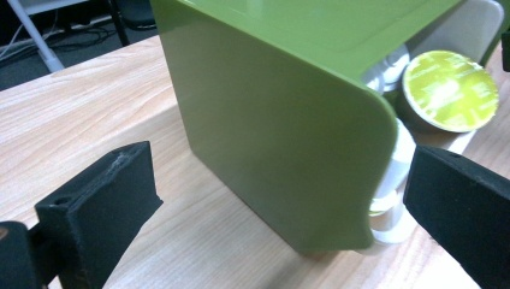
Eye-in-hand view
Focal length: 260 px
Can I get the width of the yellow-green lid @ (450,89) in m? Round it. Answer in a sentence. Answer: To grasp the yellow-green lid @ (450,89), the gripper must open about 0.05 m.
